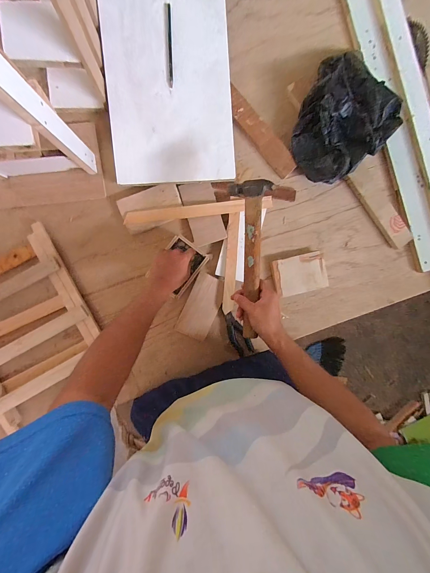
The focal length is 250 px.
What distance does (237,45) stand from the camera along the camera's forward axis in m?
0.63

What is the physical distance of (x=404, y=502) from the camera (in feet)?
0.64

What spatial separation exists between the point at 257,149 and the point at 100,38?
1.395 ft

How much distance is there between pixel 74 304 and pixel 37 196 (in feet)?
0.93

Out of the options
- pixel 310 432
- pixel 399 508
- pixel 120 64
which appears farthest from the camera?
pixel 120 64

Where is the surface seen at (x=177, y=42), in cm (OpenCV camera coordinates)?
(-8.6, -55.3, 56.3)

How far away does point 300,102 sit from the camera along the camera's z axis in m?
0.62

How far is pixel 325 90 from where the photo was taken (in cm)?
56.2

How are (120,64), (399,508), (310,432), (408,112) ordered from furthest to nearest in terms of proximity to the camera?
1. (408,112)
2. (120,64)
3. (310,432)
4. (399,508)

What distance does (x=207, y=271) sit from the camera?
625 mm

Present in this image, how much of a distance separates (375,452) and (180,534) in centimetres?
28.5

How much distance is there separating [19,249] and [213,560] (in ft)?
2.27

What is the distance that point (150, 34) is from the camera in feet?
1.85

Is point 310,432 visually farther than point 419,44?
No

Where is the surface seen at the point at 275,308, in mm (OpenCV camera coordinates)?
(118, 43, 482)

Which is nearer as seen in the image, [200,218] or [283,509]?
[283,509]

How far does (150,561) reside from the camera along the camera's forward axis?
0.17 metres

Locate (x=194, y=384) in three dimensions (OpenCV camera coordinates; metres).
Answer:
(-0.053, 0.253, 0.642)

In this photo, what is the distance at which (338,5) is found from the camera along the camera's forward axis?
24.87 inches

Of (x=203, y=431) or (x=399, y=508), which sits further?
(x=203, y=431)

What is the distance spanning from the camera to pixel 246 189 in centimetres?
48.1

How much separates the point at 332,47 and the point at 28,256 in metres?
0.92

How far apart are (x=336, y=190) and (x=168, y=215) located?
43.9cm
